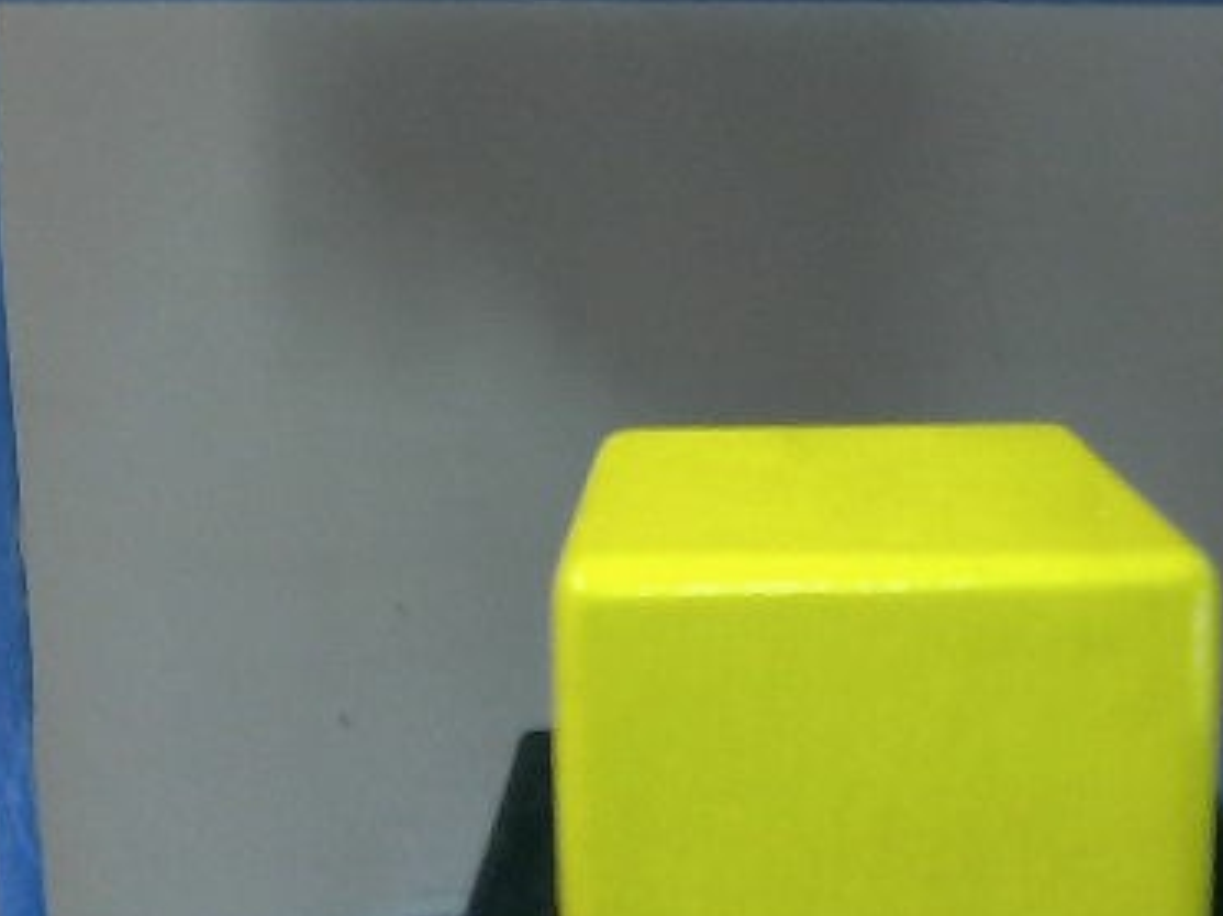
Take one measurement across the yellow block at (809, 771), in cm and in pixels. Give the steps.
True size ≈ 4.8 cm
Endpoints: (558, 771), (1214, 771)
Apparent size = 1214 - 558 = 656 px
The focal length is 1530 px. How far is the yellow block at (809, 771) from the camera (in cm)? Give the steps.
Depth = focal length * true size / apparent size = 1530 * 4.8 / 656 = 11.2 cm
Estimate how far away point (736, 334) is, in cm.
29.2
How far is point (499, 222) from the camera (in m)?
0.286
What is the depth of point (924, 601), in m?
0.109
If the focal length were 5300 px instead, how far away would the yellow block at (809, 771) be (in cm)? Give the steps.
Depth = focal length * true size / apparent size = 5300 * 4.8 / 656 = 38.8 cm
